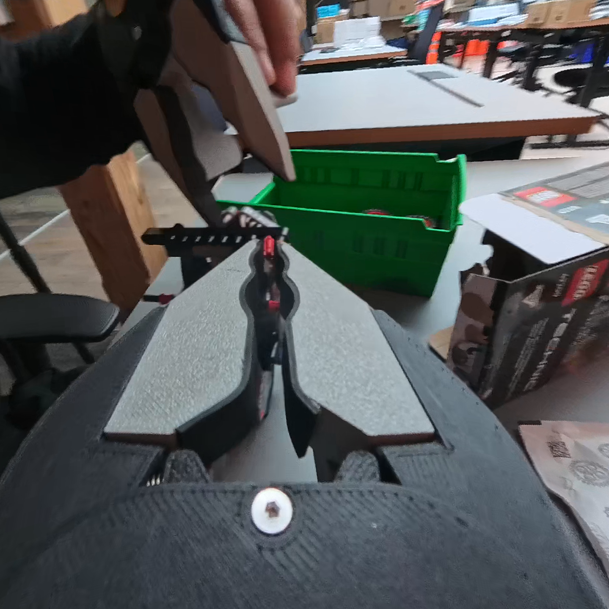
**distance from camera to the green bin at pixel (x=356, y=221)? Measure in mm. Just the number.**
366

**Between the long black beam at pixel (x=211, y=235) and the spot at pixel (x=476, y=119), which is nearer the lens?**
long black beam at pixel (x=211, y=235)

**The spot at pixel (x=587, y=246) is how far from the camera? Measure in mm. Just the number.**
229

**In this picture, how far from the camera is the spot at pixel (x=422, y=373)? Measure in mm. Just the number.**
82

